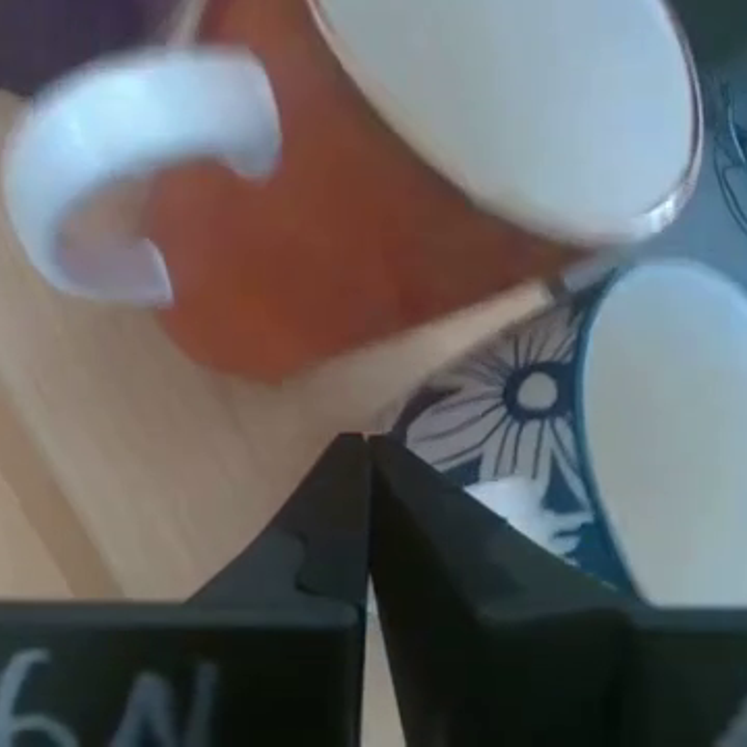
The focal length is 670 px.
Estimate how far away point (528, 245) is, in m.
0.108
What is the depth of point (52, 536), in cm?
30.2
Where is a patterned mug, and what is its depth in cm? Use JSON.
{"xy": [633, 426], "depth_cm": 11.9}
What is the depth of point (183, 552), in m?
0.179
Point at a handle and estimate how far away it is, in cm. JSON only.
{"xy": [158, 106], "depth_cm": 9.7}
